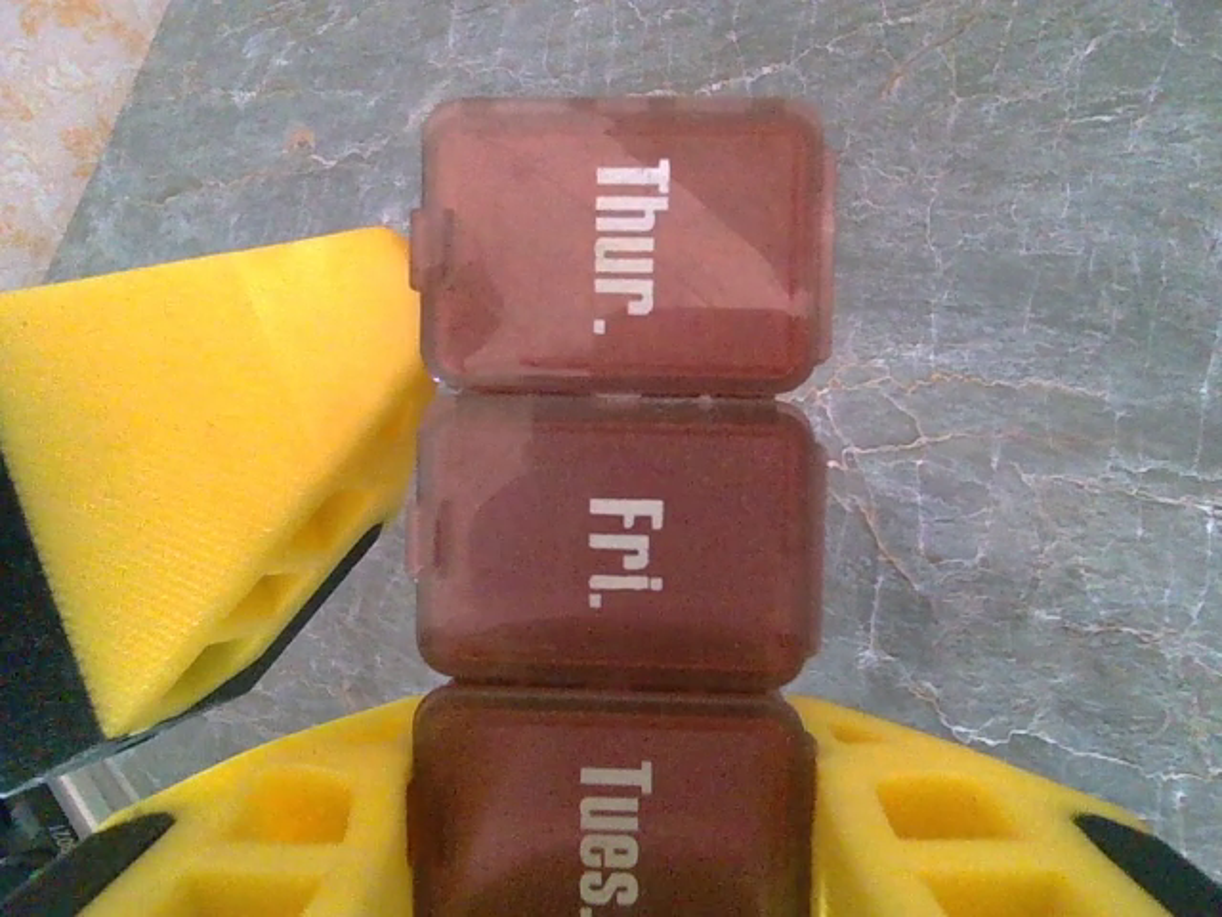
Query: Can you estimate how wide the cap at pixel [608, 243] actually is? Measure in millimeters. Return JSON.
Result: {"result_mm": 28}
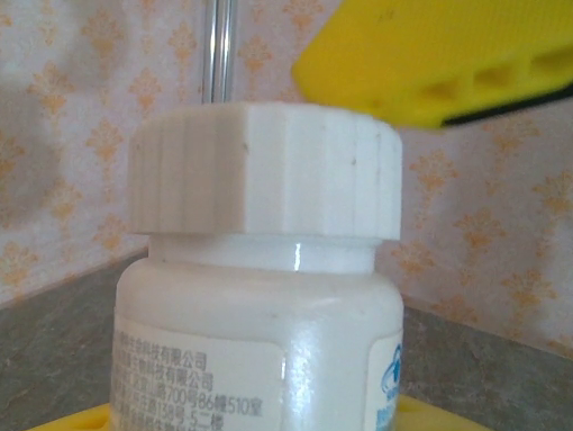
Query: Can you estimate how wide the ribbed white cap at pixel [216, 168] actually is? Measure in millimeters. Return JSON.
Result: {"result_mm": 16}
